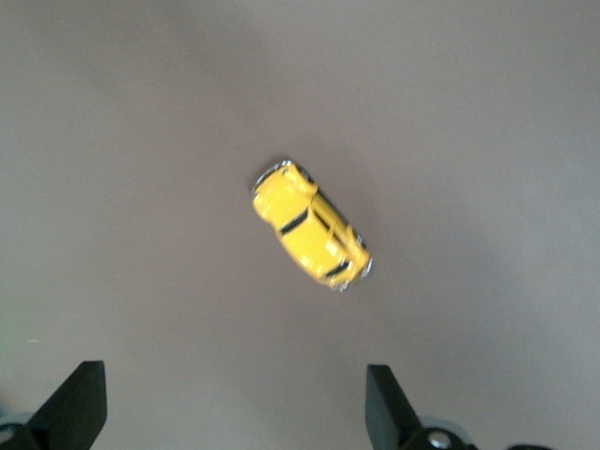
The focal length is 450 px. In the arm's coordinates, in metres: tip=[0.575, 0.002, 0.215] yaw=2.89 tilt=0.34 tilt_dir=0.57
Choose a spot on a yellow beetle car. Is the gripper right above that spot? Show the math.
Yellow beetle car: pixel (318, 238)
Spot straight below the gripper: (307, 209)
Error right in the picture ≈ 0.009 m
Error up in the picture ≈ -0.019 m
Picture right, in the arm's axes = (cos(yaw), sin(yaw)) = (cos(2.89), sin(2.89)) = (-0.969, 0.249)
Picture up, in the arm's axes = (-sin(yaw), cos(yaw)) = (-0.249, -0.969)
Move = error right · picture right + error up · picture up = 0.009 · (-0.969, 0.249) + (-0.019) · (-0.249, -0.969) = (-0.004, 0.021) m
Target = tip + move = (0.575, 0.002) + (-0.004, 0.021) = (0.571, 0.023) m
Length of the move = √((-0.004)² + 0.021²) = 0.021 m
Lined up (within 0.02 m)? 0.021 ≥ 0.02, so no
